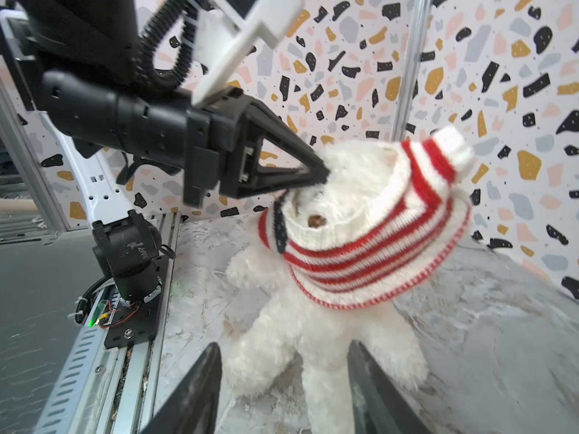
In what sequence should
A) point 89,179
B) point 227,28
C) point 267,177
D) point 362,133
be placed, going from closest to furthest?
point 227,28
point 267,177
point 89,179
point 362,133

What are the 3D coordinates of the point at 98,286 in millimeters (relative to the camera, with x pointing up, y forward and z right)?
(-123, 453, -360)

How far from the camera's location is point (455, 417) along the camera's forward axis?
299 mm

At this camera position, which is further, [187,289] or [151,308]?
[187,289]

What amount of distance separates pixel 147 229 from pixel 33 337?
0.774ft

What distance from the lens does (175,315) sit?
41.5 centimetres

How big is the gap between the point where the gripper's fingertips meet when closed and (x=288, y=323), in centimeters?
14.1

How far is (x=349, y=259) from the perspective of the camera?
0.161m

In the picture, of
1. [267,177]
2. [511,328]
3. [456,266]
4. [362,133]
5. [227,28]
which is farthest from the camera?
[362,133]

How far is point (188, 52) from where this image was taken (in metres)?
0.159

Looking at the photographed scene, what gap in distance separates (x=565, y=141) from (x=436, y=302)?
1.236ft

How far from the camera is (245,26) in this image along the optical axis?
5.50 inches

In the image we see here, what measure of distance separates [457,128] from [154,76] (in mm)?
742

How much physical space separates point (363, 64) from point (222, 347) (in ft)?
2.524

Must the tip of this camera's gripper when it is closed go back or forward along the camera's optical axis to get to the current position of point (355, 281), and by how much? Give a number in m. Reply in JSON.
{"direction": "forward", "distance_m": 0.075}

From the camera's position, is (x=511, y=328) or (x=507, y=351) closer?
(x=507, y=351)

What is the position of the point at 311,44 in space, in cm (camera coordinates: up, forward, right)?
(44.0, 65.8, 5.8)

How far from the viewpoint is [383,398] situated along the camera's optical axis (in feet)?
0.218

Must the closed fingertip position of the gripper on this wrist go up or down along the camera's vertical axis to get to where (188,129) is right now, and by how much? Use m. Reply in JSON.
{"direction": "up", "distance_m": 0.097}

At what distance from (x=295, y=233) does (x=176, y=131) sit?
0.107 metres

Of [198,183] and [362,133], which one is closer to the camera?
[198,183]

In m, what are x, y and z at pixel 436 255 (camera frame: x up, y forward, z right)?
(-0.023, 0.163, 0.097)

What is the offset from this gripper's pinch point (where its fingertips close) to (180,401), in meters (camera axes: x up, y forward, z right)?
(0.003, -0.030, -0.026)

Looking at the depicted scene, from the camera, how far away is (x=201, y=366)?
0.257 ft

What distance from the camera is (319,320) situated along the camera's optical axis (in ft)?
0.693

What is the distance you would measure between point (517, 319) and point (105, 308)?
2.319 ft

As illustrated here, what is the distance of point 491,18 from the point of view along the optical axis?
0.548 metres
